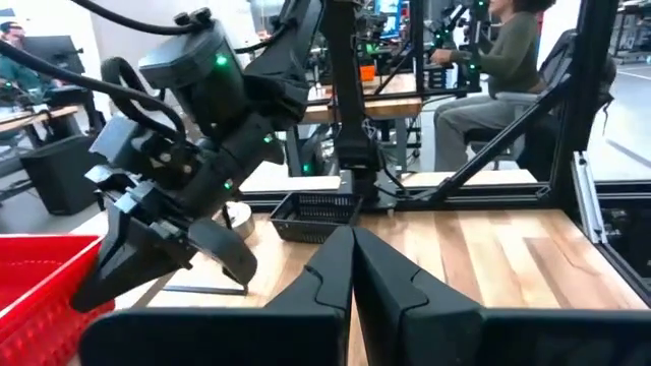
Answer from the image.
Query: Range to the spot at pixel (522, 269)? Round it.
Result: 48 centimetres.
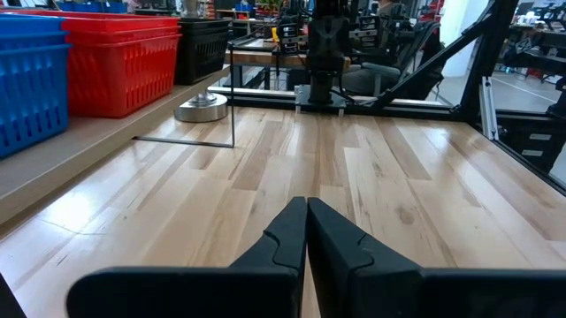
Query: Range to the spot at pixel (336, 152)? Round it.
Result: 53 centimetres.
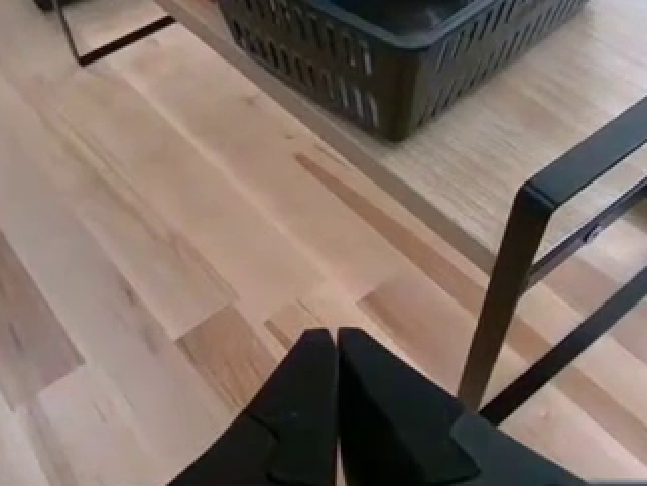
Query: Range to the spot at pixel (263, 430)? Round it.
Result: 7 centimetres.
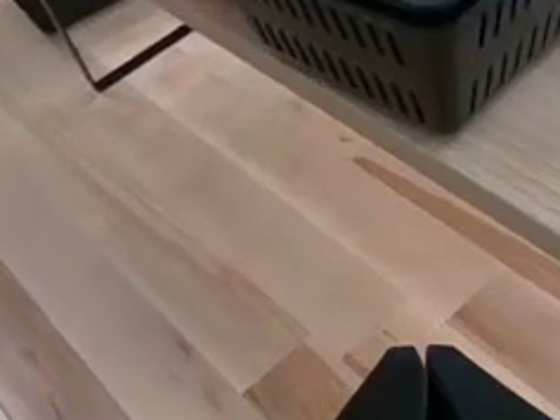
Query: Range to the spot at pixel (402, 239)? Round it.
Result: 40 centimetres.
